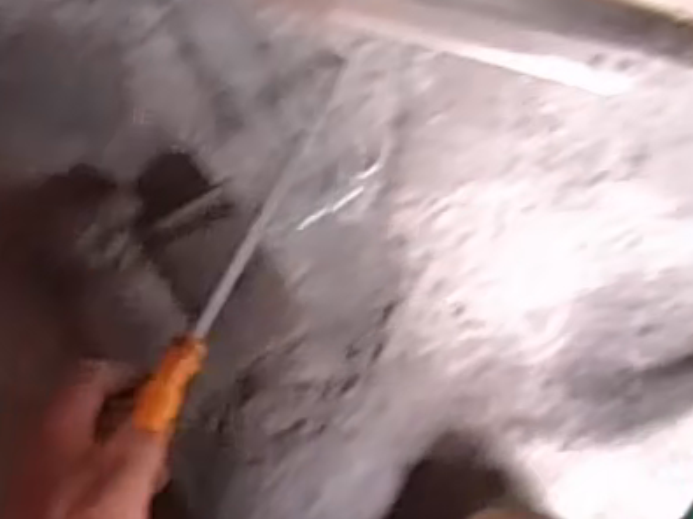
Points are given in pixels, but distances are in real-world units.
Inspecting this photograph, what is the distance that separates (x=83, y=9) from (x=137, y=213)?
12.4 centimetres

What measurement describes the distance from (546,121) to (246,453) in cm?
25.8

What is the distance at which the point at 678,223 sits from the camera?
66.8 centimetres

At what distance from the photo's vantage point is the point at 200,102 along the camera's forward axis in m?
0.633

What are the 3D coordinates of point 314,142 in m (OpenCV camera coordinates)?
(-0.018, -0.066, 0.632)

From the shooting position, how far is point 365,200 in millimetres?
643

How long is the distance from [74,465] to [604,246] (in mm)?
346

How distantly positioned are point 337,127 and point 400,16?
0.249 feet

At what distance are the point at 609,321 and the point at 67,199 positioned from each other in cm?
31.8

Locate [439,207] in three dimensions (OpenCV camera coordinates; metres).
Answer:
(0.053, -0.030, 0.650)

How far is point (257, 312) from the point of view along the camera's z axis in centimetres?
63.2

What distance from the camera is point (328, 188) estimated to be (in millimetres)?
637

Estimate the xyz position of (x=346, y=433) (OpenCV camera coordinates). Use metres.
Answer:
(0.000, 0.099, 0.639)

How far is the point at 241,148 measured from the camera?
0.627 metres

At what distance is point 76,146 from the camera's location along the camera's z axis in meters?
0.624

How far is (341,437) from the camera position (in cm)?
63.9

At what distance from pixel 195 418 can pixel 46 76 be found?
0.694 feet

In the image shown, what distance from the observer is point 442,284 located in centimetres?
65.0
